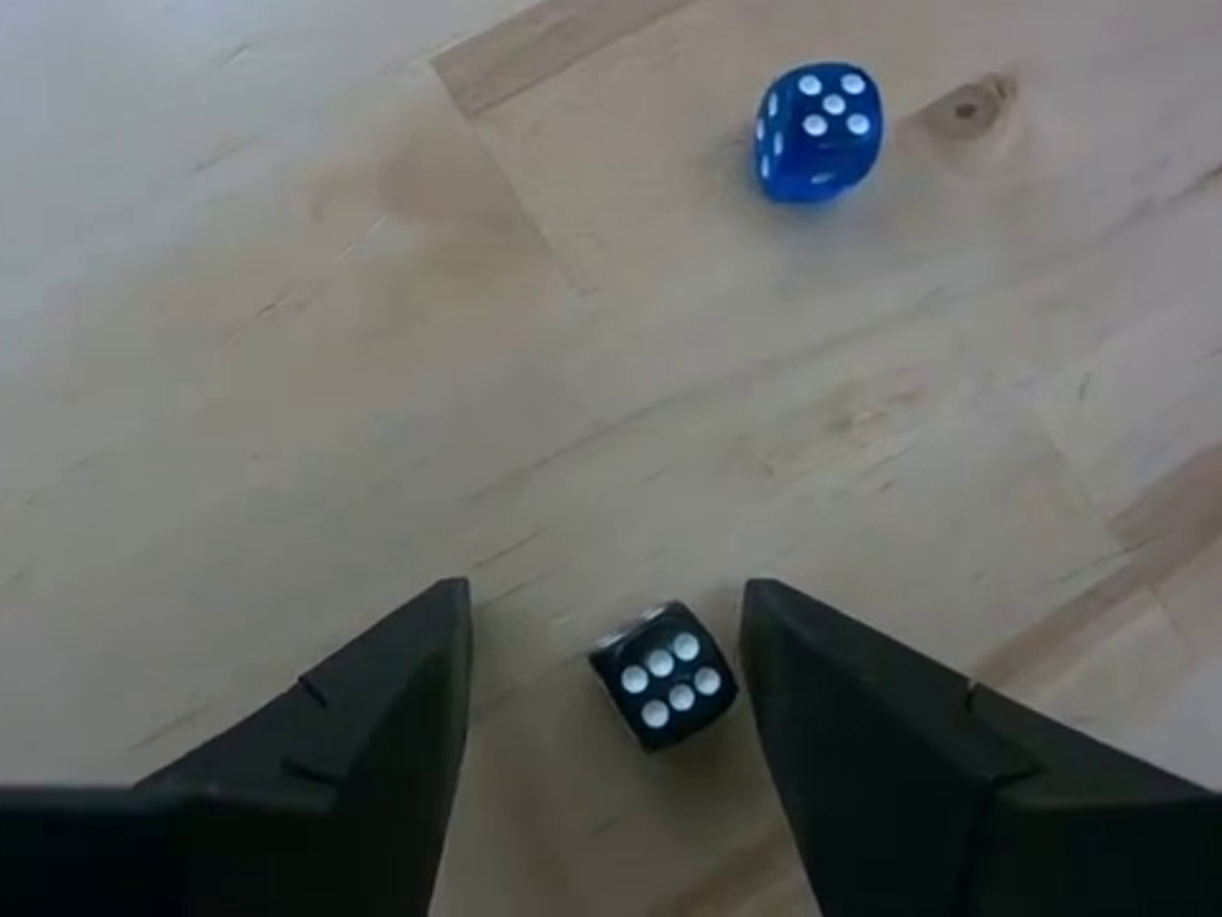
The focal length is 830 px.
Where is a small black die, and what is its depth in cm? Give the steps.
Location: (665, 676)
Opposite edges: (636, 623), (700, 730)
Span in pixels = √((700 − 636)² + (730 − 623)²) = 125 px
Physical span ≈ 1.5 cm
Distance = focal length × physical span / span in pixels = 830 × 1.5 / 125 = 10.0 cm
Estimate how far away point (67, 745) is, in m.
0.11
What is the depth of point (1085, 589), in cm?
11.5
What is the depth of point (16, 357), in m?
0.11
